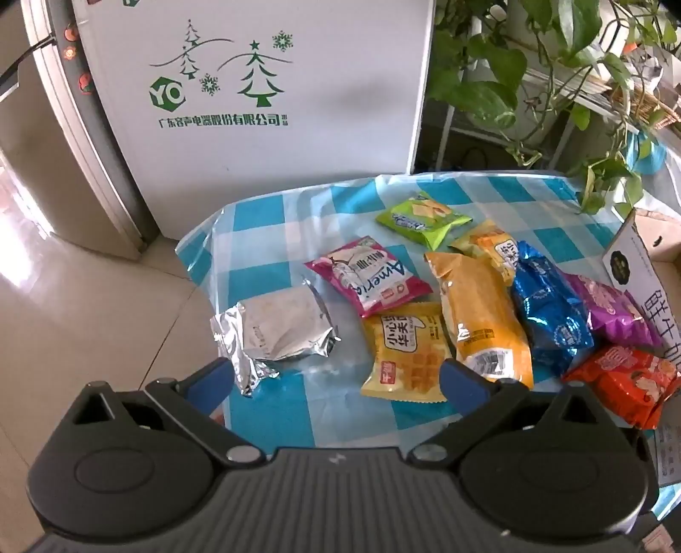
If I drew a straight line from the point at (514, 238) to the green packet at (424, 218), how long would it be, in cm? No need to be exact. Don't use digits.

Eleven centimetres

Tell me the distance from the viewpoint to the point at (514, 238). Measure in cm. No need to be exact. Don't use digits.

Thirty-one centimetres

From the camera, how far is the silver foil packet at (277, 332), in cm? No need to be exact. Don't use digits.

Twenty-one centimetres

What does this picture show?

It shows a robot-style gripper in front of a table scattered with wrapped snacks.

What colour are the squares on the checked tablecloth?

They are blue and white.

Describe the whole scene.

A black gripper reaches towards a table with a checked cloth, where colourful snack packets and a silver foil packet are spread out. An open box stands at the right edge, and leafy green plants hang above it. Behind the table is a white panel printed with green trees and writing, and a tiled floor shows on the left.

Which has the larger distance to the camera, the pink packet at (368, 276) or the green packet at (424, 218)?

The green packet

